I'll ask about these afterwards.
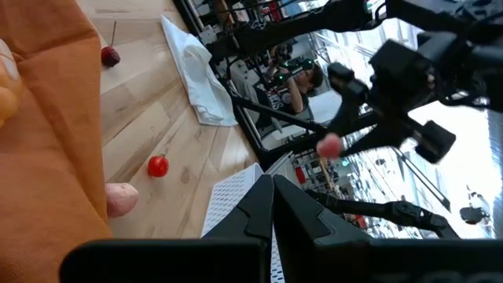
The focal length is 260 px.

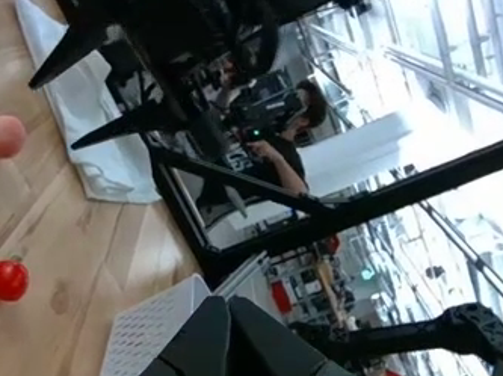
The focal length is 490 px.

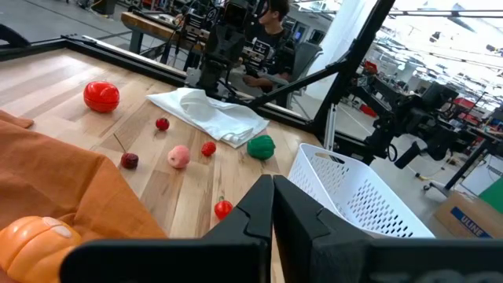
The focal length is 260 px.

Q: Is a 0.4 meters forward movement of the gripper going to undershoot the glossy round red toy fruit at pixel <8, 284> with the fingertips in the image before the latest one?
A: no
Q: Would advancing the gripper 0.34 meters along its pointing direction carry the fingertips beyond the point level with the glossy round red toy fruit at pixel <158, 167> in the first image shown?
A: yes
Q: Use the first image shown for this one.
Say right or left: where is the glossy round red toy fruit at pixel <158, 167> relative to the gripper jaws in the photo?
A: left
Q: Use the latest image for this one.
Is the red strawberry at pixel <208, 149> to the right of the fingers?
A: no
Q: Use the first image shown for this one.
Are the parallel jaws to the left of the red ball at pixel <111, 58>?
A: no
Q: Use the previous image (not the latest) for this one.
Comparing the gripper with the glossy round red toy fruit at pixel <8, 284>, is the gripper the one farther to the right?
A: yes
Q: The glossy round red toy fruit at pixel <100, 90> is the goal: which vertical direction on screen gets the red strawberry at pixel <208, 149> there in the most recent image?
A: up
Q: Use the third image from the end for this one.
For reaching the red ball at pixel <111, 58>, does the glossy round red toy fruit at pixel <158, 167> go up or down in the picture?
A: up
